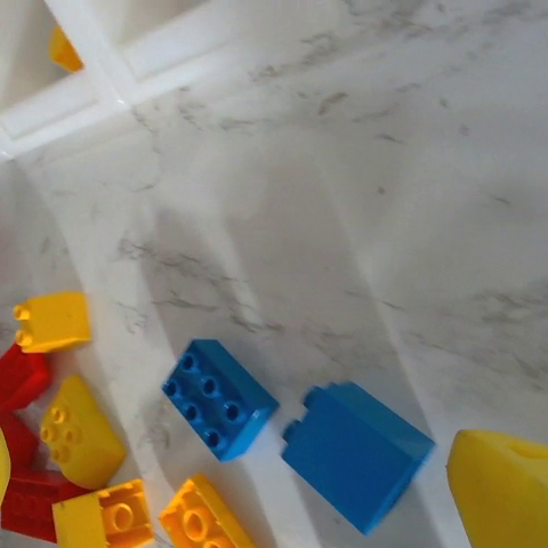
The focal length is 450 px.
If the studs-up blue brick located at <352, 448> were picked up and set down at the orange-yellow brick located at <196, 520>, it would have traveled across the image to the left.
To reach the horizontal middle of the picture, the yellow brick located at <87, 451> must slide right.
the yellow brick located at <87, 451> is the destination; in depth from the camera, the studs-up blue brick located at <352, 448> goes farther
